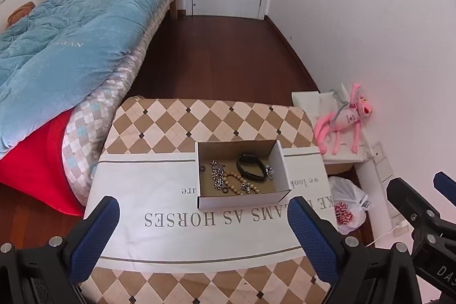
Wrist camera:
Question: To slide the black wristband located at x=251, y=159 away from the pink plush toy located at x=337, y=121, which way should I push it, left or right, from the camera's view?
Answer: left

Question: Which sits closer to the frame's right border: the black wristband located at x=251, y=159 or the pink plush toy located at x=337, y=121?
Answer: the pink plush toy

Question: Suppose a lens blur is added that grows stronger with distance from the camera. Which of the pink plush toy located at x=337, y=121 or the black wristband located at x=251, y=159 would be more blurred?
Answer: the pink plush toy

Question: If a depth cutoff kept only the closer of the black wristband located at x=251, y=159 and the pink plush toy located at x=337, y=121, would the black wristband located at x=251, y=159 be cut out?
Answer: no

